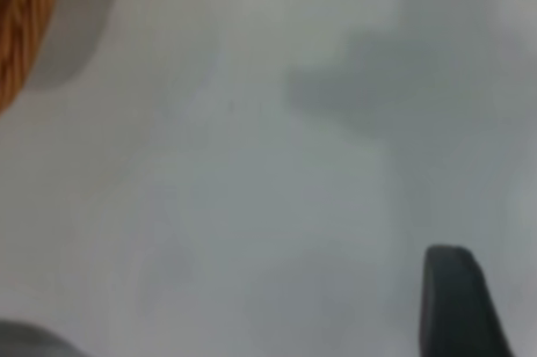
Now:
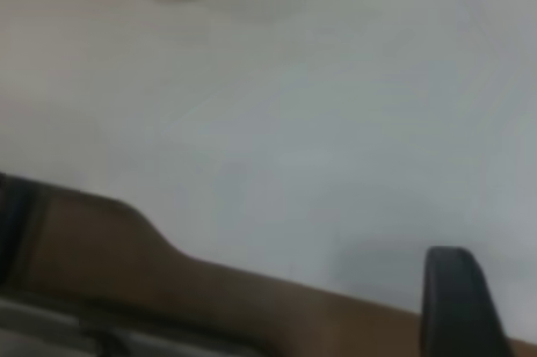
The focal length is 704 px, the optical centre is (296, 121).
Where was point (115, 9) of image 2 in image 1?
out of view
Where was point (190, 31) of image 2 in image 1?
[65, 127]
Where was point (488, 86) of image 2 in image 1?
[433, 155]
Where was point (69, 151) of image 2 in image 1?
out of view
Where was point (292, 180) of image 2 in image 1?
[215, 283]
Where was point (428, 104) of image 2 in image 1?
[364, 183]
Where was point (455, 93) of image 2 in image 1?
[394, 167]
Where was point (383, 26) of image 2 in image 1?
[302, 95]
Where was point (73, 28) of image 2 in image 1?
out of view
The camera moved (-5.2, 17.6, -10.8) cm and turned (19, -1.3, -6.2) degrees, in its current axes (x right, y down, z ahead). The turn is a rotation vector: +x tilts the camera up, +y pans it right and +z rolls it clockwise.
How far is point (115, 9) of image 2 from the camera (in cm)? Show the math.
Same point in image 1: out of view, so can't triangulate
Estimated depth: about 47.7 cm
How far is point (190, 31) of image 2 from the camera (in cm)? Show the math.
Same point in image 1: (65, 127)
Lens distortion: small
Without the rotation = (65, 127) rotated by (-19, 1.3, 6.2) degrees = (58, 342)
Parallax in y = 342 - 31 = 311 px
Pixels from centre = 342 - 121 = 221 px
Depth = (focal length * move down - pixels from centre * move ahead) / parallax = (704 * 17.6 - 221 * (-10.8)) / 311 = (12390.4 - (-2386.8)) / 311 = 14777.2 / 311 = 47.5 cm
